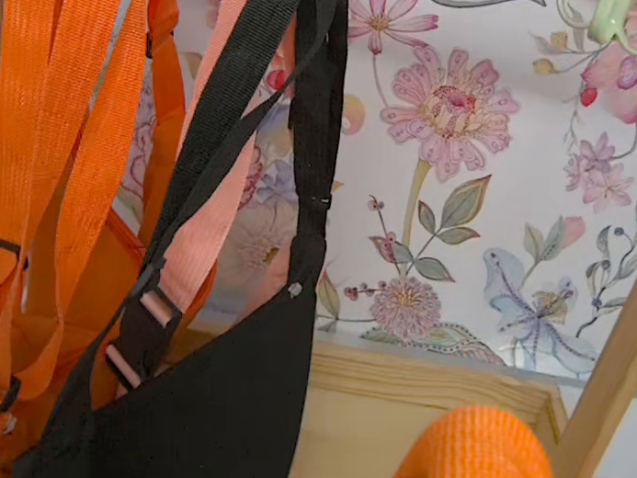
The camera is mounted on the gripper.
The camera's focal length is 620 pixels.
- Say which is nearer to the lens: the point at (x=530, y=76) or the point at (x=438, y=259).
- the point at (x=530, y=76)
- Say which is nearer to the lens: the point at (x=85, y=233) or the point at (x=495, y=256).
- the point at (x=85, y=233)
- Say which is nearer to the lens: the point at (x=542, y=182) or the point at (x=106, y=363).
- the point at (x=106, y=363)
